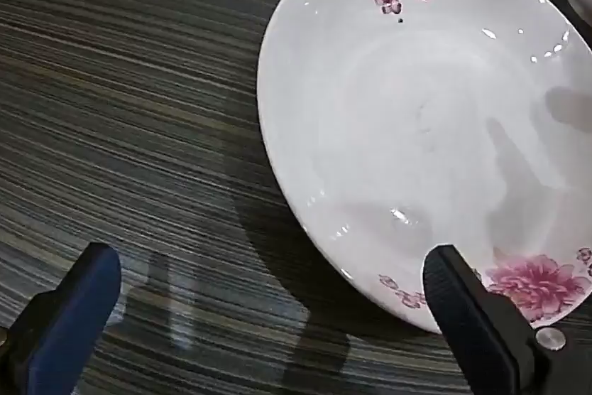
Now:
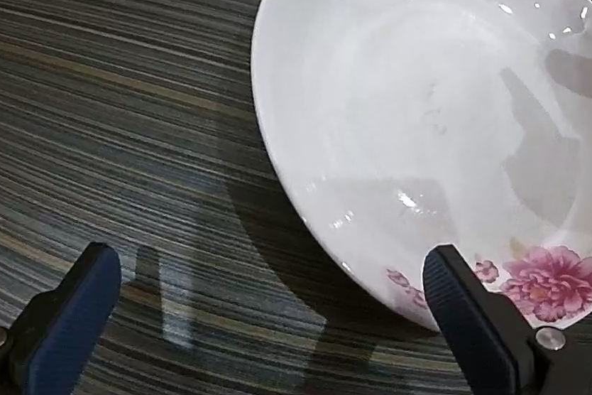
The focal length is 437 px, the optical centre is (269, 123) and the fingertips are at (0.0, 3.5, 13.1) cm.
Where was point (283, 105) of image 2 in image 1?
[286, 124]
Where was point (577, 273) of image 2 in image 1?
[555, 279]
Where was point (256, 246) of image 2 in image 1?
[258, 253]
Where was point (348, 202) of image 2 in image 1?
[345, 213]
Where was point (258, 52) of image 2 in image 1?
[260, 78]
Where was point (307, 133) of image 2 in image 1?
[306, 151]
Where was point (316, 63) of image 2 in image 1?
[314, 86]
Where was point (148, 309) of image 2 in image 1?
[156, 309]
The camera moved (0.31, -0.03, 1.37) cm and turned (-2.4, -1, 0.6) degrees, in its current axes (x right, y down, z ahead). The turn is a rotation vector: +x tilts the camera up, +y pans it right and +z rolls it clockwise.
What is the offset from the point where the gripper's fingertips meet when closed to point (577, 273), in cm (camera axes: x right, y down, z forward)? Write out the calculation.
Same point in image 1: (555, 279)
Lens distortion: large, but it mostly cancels out here
With the camera's turn undone = (555, 279) rotated by (2.4, 1, -0.6) degrees = (563, 257)
Parallax in y = 257 - 273 = -16 px
Pixels from centre = 257 - 123 = 134 px
Depth = (focal length × move down - pixels from centre × move ahead) / parallax = (437 × (-0.03) - 134 × 1.37) / (-16) = (-13.11 - 183.58) / (-16) = -196.69 / (-16) = 12.3 cm
Right of the camera ≈ 11.2 cm
Down from the camera ≈ 5.5 cm
Offset = (right, down, depth) - fingertips = (11.2, 5.5, 12.3) - (0.0, 3.5, 13.1) = (11.2, 2.0, -0.8) cm
Between the fingers? no
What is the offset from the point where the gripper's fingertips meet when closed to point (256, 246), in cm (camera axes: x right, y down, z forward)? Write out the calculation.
Same point in image 1: (258, 253)
Lens distortion: too large to triangulate
Estimated depth ≈ 14.5 cm
Right of the camera = (x - centre x) × depth / focal length = (256 - 269) × 14.5 / 437 = -0.4 cm
Down from the camera = (y - centre y) × depth / focal length = (246 - 123) × 14.5 / 437 = 4.1 cm
Offset = (right, down, depth) - fingertips = (-0.4, 4.1, 14.5) - (0.0, 3.5, 13.1) = (-0.4, 0.6, 1.4) cm
Between the fingers? maybe
